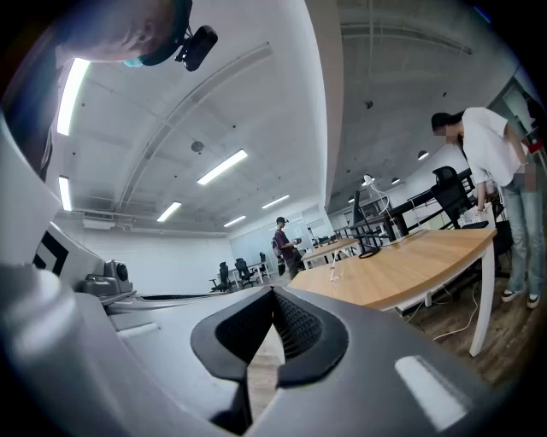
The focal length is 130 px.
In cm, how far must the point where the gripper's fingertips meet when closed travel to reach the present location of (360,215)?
102.5

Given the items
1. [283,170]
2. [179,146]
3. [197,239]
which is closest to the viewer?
[179,146]

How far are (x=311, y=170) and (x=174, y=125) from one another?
14.260ft

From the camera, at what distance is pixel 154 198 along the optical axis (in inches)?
122.26

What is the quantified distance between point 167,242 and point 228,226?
9.293 feet

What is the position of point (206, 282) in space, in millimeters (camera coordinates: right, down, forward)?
(-2683, 2510, 4510)

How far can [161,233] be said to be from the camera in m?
3.612

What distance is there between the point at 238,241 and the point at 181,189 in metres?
3.458

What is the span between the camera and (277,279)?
420.2 cm

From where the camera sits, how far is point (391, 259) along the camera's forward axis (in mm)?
581

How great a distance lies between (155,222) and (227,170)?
3.035 meters

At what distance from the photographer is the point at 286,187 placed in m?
5.439

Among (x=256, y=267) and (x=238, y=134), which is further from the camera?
(x=256, y=267)

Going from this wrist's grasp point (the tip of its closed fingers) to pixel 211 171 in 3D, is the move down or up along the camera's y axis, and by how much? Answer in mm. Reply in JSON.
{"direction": "up", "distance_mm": 947}

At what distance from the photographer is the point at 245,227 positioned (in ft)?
19.819

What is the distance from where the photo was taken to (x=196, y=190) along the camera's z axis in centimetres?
364.7

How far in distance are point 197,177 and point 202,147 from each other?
1.871 metres

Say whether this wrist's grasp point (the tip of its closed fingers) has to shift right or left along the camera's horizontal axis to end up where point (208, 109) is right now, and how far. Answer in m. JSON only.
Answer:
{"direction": "left", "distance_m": 1.083}

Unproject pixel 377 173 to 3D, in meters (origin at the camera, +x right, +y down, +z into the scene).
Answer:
(5.378, -2.416, 5.452)

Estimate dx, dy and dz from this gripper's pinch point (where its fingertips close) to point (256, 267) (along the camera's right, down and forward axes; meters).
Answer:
(-0.622, 1.711, 4.490)

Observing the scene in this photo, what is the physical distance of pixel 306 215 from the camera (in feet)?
17.893

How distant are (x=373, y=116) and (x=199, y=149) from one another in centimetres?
410.9

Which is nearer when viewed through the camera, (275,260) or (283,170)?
(283,170)

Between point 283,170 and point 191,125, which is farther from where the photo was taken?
point 283,170

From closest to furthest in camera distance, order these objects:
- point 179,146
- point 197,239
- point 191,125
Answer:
point 191,125 < point 179,146 < point 197,239

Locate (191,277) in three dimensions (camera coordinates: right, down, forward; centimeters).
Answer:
(-309.7, 216.7, 411.8)

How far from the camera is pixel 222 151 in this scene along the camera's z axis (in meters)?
2.665
